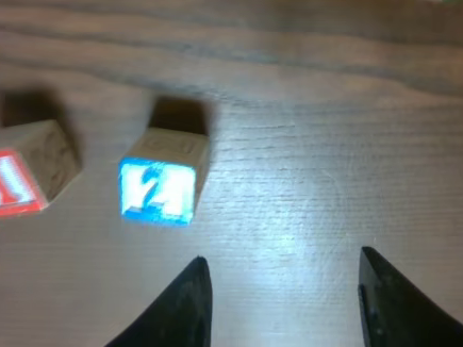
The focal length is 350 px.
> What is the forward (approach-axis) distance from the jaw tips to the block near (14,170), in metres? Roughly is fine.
0.05m.
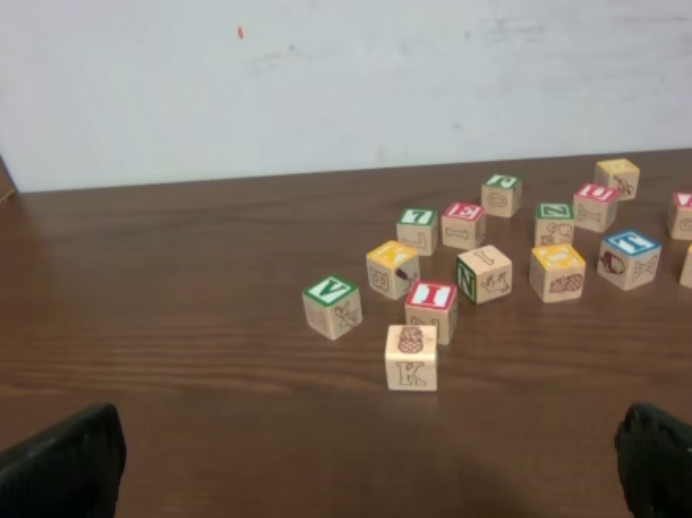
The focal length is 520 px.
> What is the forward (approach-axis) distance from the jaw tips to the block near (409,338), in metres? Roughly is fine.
0.19m.
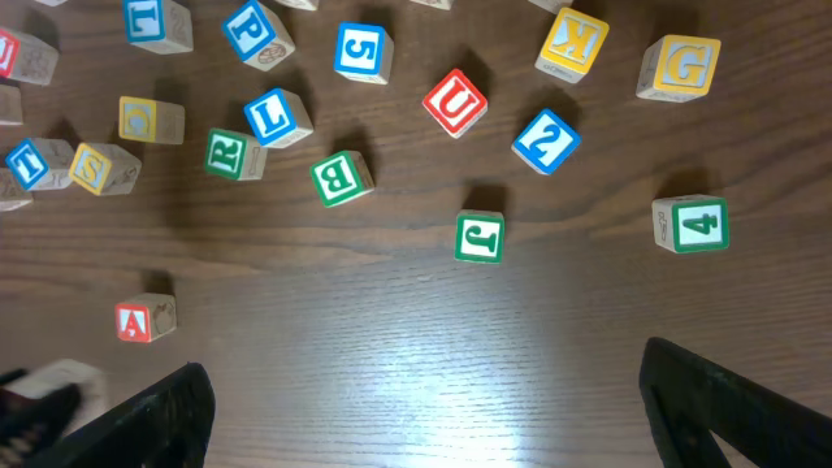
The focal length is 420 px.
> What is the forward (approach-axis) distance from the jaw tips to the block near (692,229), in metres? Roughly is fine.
0.16m.
